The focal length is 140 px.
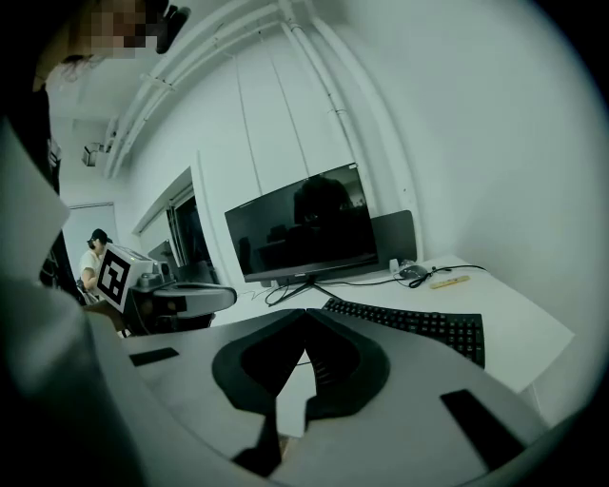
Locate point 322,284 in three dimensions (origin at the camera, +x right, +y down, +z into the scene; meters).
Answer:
(0.080, 0.213, 0.664)

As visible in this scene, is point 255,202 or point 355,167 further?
point 255,202

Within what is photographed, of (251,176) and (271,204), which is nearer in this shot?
(271,204)

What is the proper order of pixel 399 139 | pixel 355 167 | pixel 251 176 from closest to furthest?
pixel 355 167, pixel 399 139, pixel 251 176

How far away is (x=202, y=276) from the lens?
942 mm

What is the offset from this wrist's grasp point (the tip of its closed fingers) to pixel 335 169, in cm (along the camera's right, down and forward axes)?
(11.4, -30.2, 36.8)

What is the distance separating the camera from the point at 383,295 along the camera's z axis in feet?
1.469

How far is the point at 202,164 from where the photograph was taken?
0.915 meters

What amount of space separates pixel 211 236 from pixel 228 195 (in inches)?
13.62

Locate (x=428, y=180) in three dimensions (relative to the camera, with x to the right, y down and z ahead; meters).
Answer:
(0.593, -0.288, 0.537)

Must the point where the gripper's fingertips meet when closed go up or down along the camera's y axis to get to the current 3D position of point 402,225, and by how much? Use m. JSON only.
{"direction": "up", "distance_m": 0.112}

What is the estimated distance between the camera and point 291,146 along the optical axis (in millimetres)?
728

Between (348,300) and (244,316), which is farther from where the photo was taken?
(244,316)

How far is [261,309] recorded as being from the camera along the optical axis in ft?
1.975

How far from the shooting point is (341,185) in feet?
1.572

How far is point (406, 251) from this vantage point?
54.9 cm

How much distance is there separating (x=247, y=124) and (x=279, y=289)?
1.061 m

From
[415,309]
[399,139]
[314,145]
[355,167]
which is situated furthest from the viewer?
[314,145]

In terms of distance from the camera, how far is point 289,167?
2.479ft

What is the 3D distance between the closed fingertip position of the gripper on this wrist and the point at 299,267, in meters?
0.494

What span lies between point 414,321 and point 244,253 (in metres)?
0.704

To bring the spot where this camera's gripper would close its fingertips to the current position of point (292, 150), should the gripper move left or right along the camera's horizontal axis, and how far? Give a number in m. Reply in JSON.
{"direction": "left", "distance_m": 0.063}

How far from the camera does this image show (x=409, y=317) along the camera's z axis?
0.917ft

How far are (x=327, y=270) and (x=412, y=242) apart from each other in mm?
387

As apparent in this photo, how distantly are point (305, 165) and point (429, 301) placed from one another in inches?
31.61

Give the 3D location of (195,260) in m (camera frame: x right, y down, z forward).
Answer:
(-1.328, 0.244, 1.492)

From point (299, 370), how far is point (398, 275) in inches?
19.87
